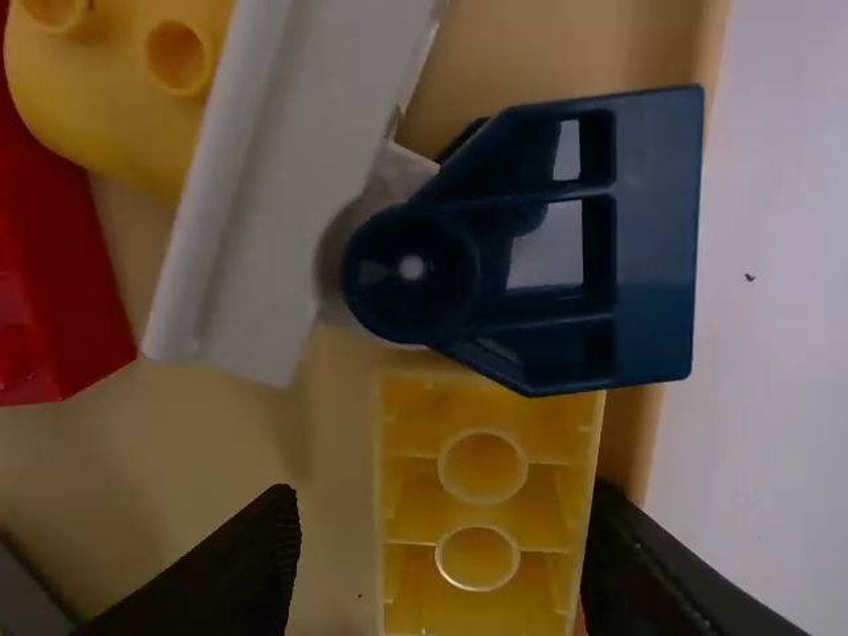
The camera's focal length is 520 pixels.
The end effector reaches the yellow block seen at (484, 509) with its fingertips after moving 7 millimeters right, 12 millimeters up and 11 millimeters back.
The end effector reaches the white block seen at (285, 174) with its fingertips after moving 15 millimeters left, 64 millimeters up and 18 millimeters back.
